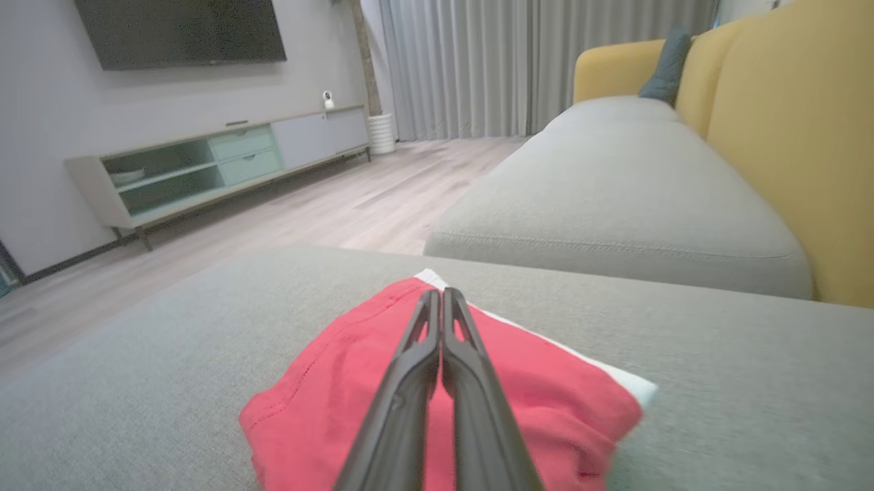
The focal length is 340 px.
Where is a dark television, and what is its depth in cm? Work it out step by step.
Pixel: (180, 31)
Endpoints: (88, 35), (280, 35)
Apparent span = 280 - 88 = 192 px
True span: about 116.8 cm
Depth = focal length * true span / apparent span = 340 * 116.8 / 192 = 206.8 cm
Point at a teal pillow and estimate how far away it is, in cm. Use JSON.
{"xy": [661, 65], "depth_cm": 179.9}
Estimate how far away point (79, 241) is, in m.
1.625
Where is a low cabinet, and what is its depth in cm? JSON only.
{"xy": [226, 164], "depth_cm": 198.5}
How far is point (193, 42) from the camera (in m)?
1.953
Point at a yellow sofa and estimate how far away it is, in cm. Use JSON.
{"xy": [793, 136], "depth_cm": 53.3}
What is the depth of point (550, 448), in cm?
13.0
